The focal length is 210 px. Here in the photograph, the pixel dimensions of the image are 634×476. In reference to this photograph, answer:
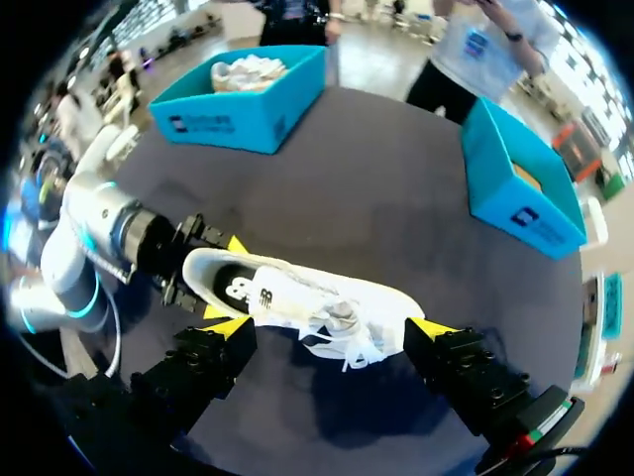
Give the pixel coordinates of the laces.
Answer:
(343, 322)

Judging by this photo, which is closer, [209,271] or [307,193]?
[209,271]

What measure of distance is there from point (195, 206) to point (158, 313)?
21.1 cm

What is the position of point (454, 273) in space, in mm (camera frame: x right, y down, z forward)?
(206, 49, 304)

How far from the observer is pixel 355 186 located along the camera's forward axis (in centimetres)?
35.3

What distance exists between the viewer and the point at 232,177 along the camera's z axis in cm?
35.5

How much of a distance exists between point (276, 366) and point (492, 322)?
369 millimetres

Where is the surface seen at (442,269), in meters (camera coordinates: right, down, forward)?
(0.182, 0.042, 0.306)

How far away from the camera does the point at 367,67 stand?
80.75 inches

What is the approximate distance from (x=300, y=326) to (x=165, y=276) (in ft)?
0.628

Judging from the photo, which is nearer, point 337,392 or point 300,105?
point 337,392

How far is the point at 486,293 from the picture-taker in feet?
0.958

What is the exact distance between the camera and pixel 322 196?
0.343 m

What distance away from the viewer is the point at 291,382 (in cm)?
24.1

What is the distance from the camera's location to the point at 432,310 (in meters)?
0.282

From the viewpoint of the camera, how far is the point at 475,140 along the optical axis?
345 mm

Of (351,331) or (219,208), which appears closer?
(351,331)

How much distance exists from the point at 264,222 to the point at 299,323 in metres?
0.190
